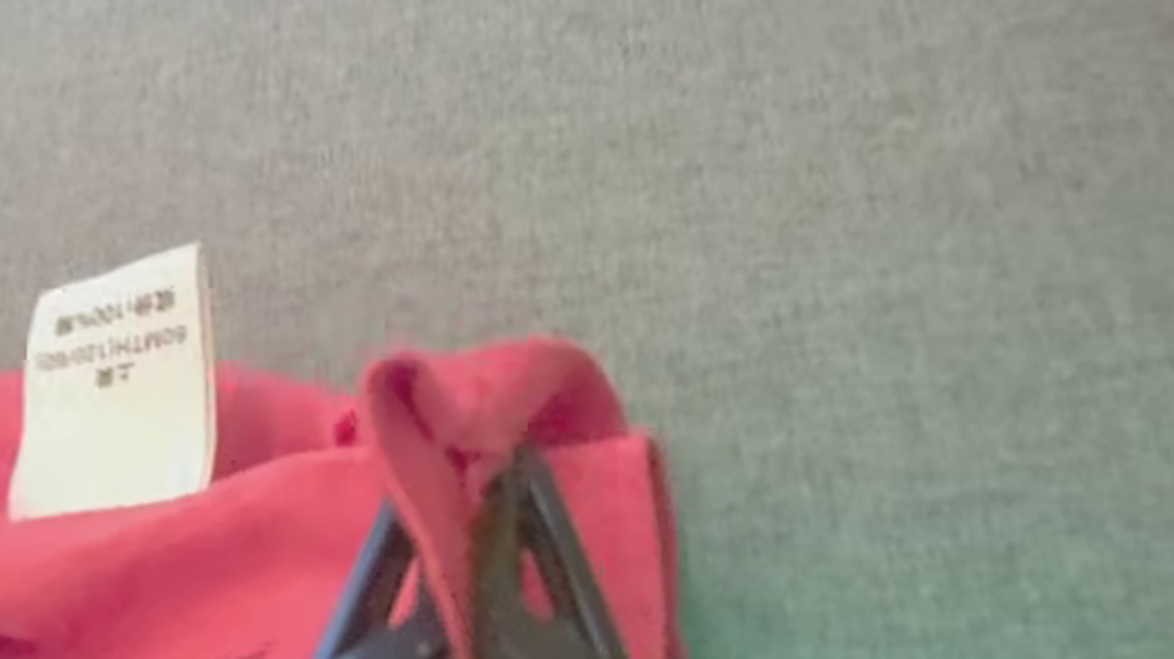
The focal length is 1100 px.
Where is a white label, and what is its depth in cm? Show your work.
Pixel: (115, 380)
Edge pixels: (97, 278), (118, 507)
Span in pixels = √((118 − 97)² + (507 − 278)²) = 230 px
Physical span ≈ 2.9 cm
Distance from the camera = focal length × physical span ÷ span in pixels = 1100 × 2.9 ÷ 230 = 13.9 cm
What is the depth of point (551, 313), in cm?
16.1
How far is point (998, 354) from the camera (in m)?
0.141
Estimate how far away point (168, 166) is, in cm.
19.3
